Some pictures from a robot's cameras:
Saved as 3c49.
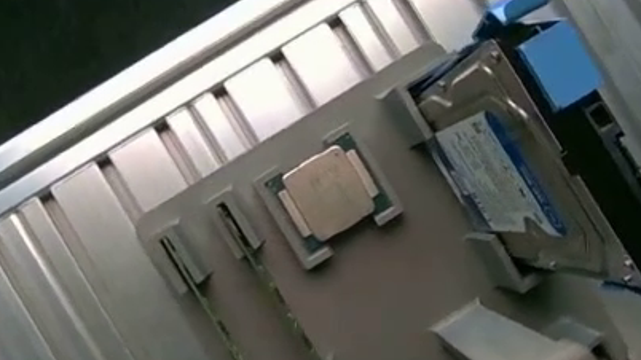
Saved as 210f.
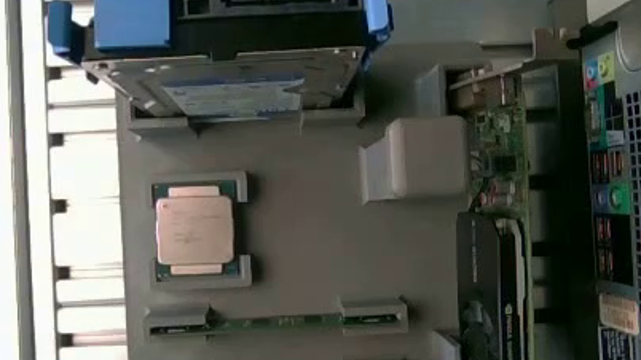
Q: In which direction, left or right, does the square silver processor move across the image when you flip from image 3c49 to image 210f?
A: left
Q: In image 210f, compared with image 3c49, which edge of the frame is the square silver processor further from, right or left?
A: right
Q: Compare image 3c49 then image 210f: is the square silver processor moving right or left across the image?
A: left
